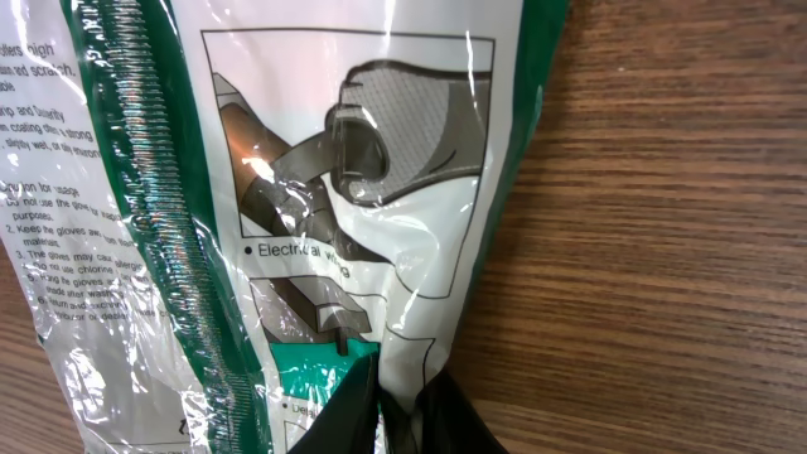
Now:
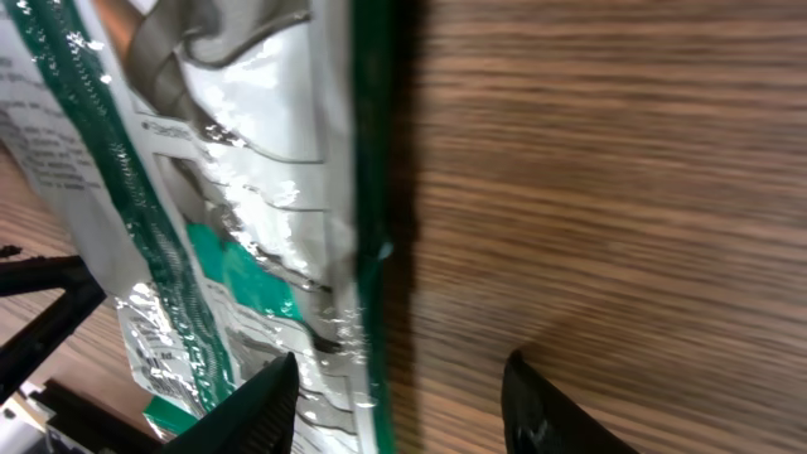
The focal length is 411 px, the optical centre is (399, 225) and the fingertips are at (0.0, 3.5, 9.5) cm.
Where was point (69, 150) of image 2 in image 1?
[126, 277]
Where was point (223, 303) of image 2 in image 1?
[296, 423]
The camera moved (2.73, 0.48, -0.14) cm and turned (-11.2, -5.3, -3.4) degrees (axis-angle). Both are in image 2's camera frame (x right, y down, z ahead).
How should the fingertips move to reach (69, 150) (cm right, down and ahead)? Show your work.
Match in image 1: (126, 277)
Lens distortion: small
Corrected for the turn = (126, 277) rotated by (11.2, 5.3, 3.4) degrees = (178, 181)
Shift in x = 178 - 69 = 109 px
Pixels from centre = 178 - 399 = -221 px
Depth = (focal length * move right - pixels from centre * move ahead) / shift = (411 * 2.73 - (-221) * (-0.14)) / 109 = (1122.03 - 30.94) / 109 = 1091.09 / 109 = 10.0 cm
Right of the camera = (x - centre x) * depth / focal length = (69 - 399) * 10.0 / 411 = -8.0 cm
Down from the camera = (y - centre y) * depth / focal length = (150 - 225) * 10.0 / 411 = -1.8 cm
Offset = (right, down, depth) - fingertips = (-8.0, -1.8, 10.0) - (0.0, 3.5, 9.5) = (-8.0, -5.3, 0.5) cm
Would the fingertips close on that exact spot? no
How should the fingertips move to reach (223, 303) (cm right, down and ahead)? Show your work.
Match in image 1: (296, 423)
Lens distortion: small
Corrected for the turn = (296, 423) rotated by (11.2, 5.3, 3.4) degrees = (333, 324)
Shift in x = 333 - 223 = 110 px
Pixels from centre = 333 - 399 = -66 px
Depth = (focal length * move right - pixels from centre * move ahead) / shift = (411 * 2.73 - (-66) * (-0.14)) / 110 = (1122.03 - 9.24) / 110 = 1112.79 / 110 = 10.1 cm
Right of the camera = (x - centre x) * depth / focal length = (223 - 399) * 10.1 / 411 = -4.3 cm
Down from the camera = (y - centre y) * depth / focal length = (303 - 225) * 10.1 / 411 = 1.9 cm
Offset = (right, down, depth) - fingertips = (-4.3, 1.9, 10.1) - (0.0, 3.5, 9.5) = (-4.3, -1.6, 0.6) cm
Would the fingertips close on that exact spot? maybe
